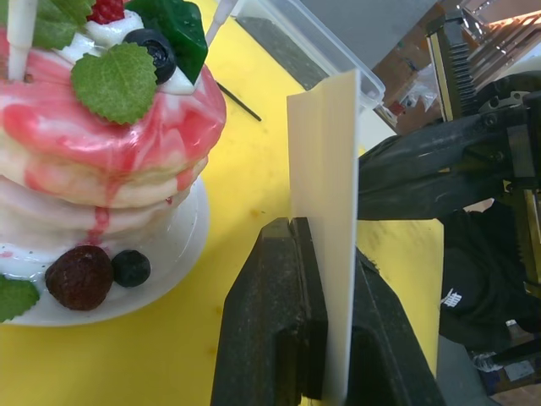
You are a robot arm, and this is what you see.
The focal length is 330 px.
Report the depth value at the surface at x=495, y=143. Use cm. around 12.1 centimetres
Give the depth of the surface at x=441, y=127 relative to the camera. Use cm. around 12.0 centimetres
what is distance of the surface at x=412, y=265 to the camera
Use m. around 0.249 metres
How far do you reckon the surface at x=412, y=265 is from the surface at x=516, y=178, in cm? around 13.9 centimetres
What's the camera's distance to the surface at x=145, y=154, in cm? around 8.3 centimetres
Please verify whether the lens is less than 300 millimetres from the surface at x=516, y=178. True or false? true
